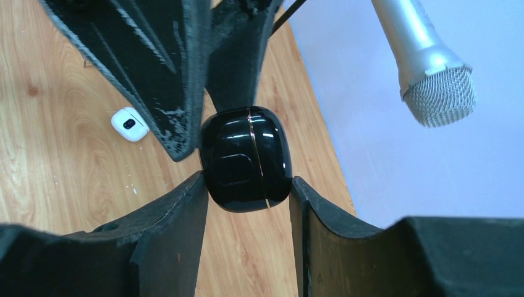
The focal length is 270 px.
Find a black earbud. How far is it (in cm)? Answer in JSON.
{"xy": [245, 148], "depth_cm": 12.3}
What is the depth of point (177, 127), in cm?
10.6
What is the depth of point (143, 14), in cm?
9.4
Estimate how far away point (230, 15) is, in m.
0.157
